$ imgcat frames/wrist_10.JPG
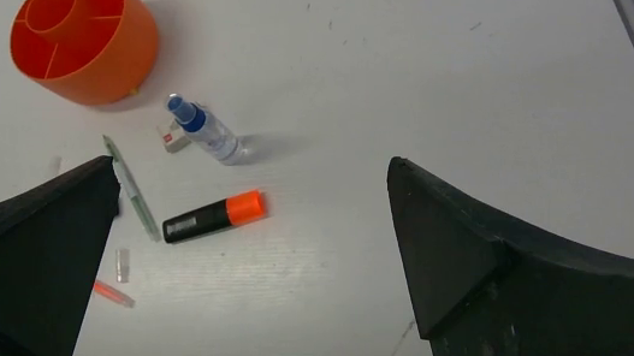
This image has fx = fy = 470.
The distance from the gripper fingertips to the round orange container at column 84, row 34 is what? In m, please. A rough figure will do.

0.41

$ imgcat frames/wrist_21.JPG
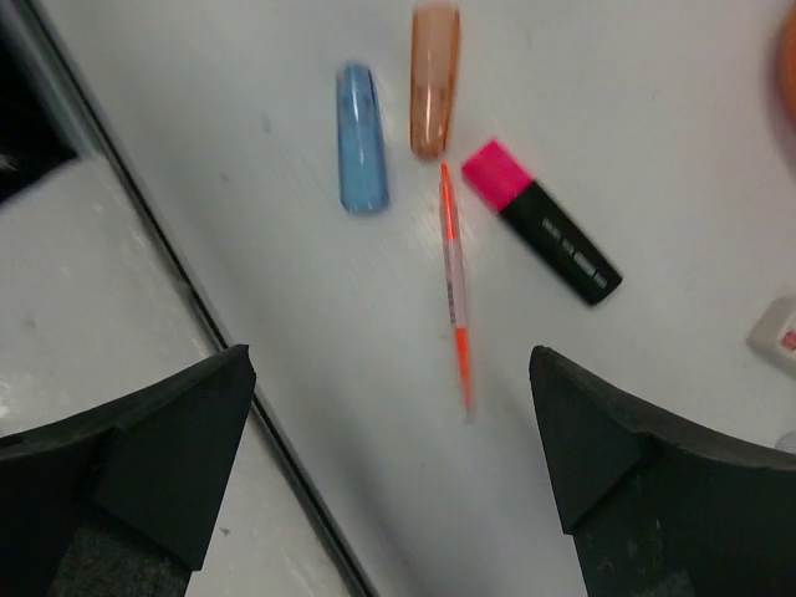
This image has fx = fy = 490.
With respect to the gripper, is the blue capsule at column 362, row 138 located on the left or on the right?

left

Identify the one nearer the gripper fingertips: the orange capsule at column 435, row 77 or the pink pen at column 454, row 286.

pink pen

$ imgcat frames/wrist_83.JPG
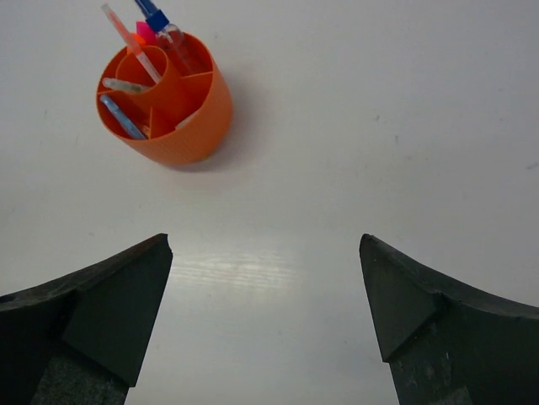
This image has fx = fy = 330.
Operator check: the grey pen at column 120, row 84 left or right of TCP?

left

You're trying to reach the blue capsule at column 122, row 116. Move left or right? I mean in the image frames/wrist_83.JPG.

left

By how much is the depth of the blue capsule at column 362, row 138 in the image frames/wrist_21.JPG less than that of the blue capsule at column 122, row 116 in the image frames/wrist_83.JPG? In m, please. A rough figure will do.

0.12

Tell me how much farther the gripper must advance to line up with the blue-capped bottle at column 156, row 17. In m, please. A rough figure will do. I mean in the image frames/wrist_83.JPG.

0.30

